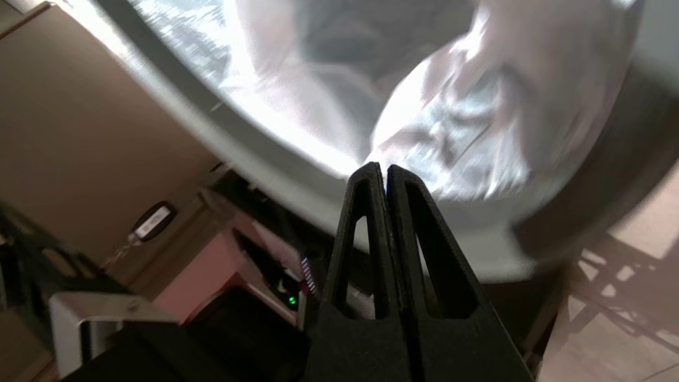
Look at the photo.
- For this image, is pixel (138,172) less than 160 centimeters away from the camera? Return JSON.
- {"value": true}
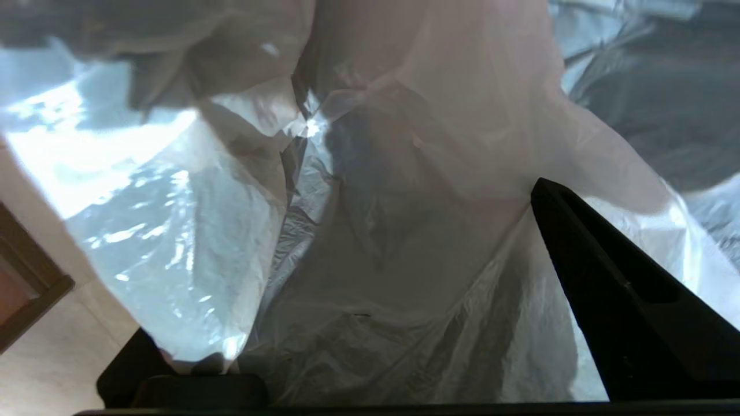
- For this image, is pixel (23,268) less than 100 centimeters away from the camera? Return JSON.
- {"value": true}
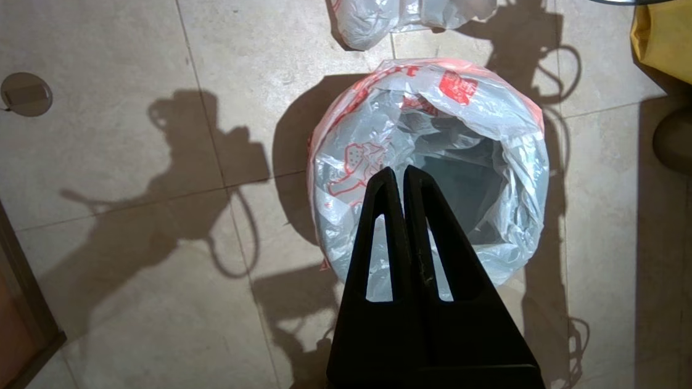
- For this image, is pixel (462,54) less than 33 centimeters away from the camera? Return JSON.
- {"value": false}
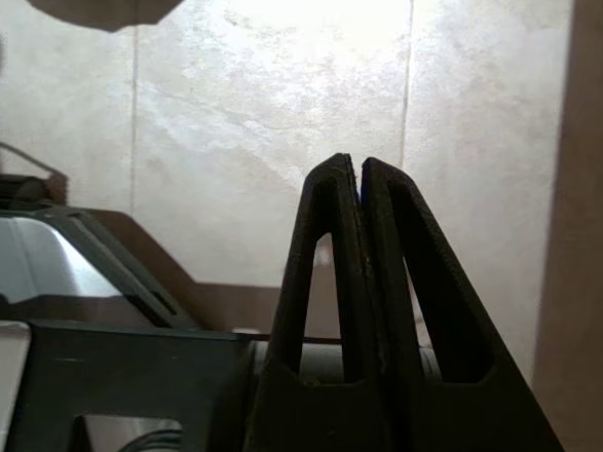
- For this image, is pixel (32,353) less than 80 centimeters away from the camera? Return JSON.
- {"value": true}
